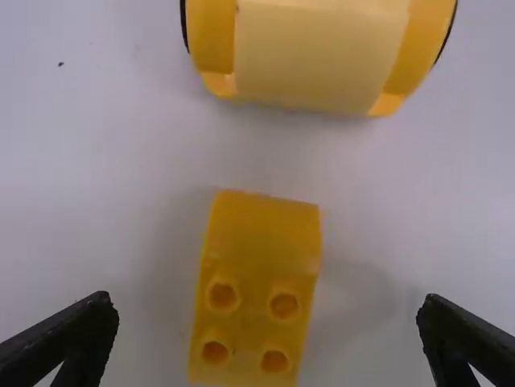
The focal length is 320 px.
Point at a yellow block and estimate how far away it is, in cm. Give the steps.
Pixel: (256, 258)
Edges: (198, 283), (311, 302)
Apparent size = sqrt((311 - 198)^2 + (302 - 283)^2) = 115 px
Actual size: about 3.1 cm
Depth = focal length * actual size / apparent size = 320 * 3.1 / 115 = 8.6 cm
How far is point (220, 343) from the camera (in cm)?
8.7
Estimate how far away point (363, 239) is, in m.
0.10
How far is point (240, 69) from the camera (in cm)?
7.0
